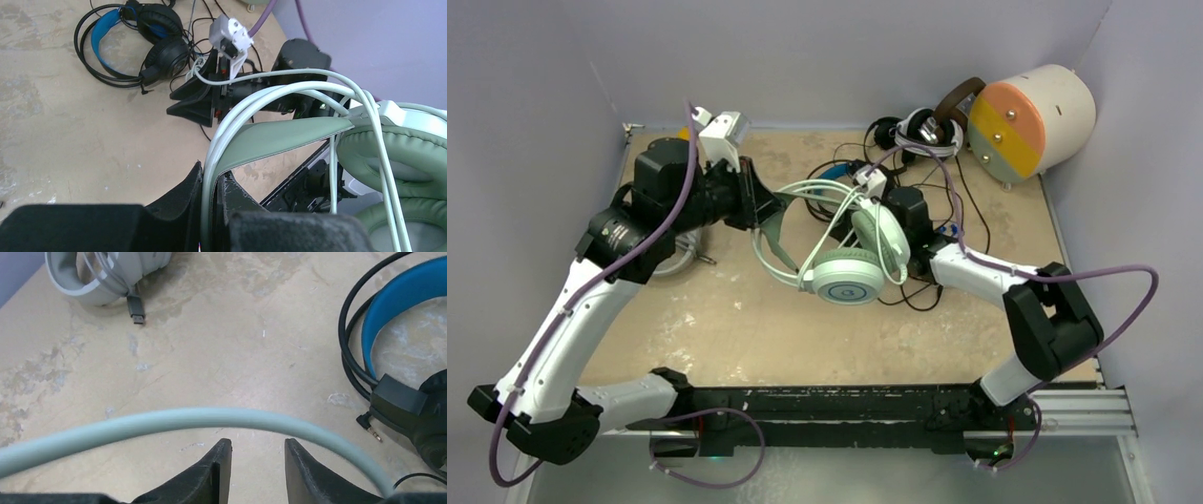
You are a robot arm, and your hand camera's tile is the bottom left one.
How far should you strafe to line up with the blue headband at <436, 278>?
About 0.158 m right.
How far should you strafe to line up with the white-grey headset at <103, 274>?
About 0.190 m left.
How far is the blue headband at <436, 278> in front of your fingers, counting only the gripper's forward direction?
Close to 0.168 m.
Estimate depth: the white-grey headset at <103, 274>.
0.346 m or so.
